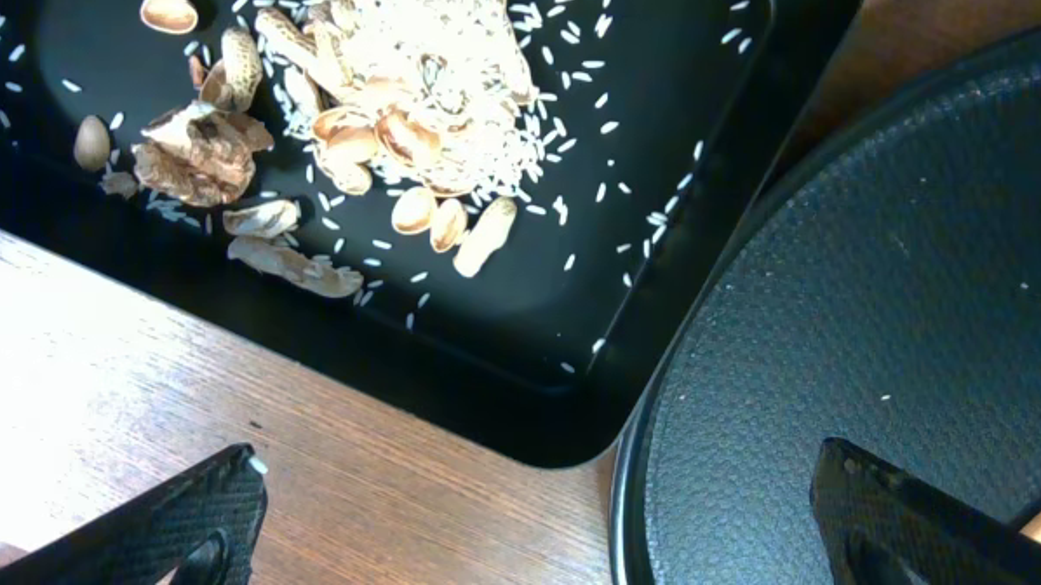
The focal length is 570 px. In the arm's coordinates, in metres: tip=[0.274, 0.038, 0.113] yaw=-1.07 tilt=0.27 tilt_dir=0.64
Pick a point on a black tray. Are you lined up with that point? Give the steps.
Black tray: at (512, 322)
Going straight down, the gripper lands at: (552, 301)
Error right in the image ≈ -0.015 m
Error up in the image ≈ -0.009 m
Image right, in the arm's axes = (cos(yaw), sin(yaw)) = (cos(-1.07), sin(-1.07)) = (0.480, -0.877)
Image up, in the arm's axes = (-sin(yaw), cos(yaw)) = (0.877, 0.480)
Move = error right * image right + error up * image up = -0.015 * (0.480, -0.877) + (-0.009) * (0.877, 0.480) = (-0.015, 0.009) m
New position = tip + move = (0.274, 0.038) + (-0.015, 0.009) = (0.259, 0.047) m
Length of the move = sqrt((-0.015)^2 + 0.009^2) = 0.017 m
Lined up (within 0.02 m)? 0.017 < 0.02, so yes
